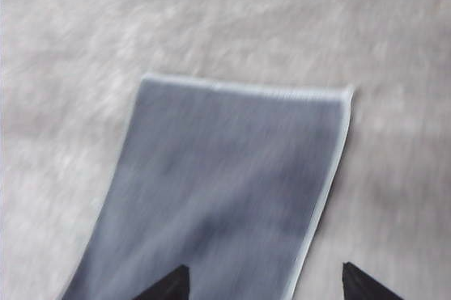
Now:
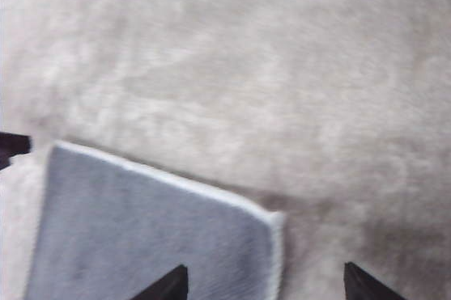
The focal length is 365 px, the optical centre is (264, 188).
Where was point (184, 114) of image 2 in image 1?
[266, 47]
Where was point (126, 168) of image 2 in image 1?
[213, 89]
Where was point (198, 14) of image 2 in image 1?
out of view
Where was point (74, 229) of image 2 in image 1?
[161, 138]
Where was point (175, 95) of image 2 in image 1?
[258, 35]
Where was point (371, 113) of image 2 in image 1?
[407, 34]
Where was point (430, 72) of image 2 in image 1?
[443, 10]
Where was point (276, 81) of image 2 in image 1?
[341, 20]
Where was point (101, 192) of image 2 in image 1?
[189, 109]
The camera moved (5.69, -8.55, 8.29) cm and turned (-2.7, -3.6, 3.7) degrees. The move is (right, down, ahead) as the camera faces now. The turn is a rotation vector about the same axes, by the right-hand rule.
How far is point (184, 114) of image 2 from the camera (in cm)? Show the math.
In image 1: (266, 47)
Lens distortion: small
Corrected for the turn = (266, 47) rotated by (2.7, 3.6, -3.7) degrees = (279, 26)
Parallax in x = 279 − 184 = 95 px
Pixels from centre = 279 − 264 = 15 px
Depth = (focal length × move right − pixels from centre × move ahead) / parallax = (365 × 5.69 − 15 × 8.29) / 95 = (2076.85 − 124.35) / 95 = 1952.5 / 95 = 20.6 cm
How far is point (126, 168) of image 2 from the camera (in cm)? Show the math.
In image 1: (213, 89)
Lens distortion: small
Corrected for the turn = (213, 89) rotated by (2.7, 3.6, -3.7) degrees = (229, 74)
Parallax in x = 229 − 126 = 103 px
Pixels from centre = 229 − 264 = -35 px
Depth = (focal length × move right − pixels from centre × move ahead) / parallax = (365 × 5.69 − (-35) × 8.29) / 103 = (2076.85 − (-290.15)) / 103 = 2367 / 103 = 23.0 cm
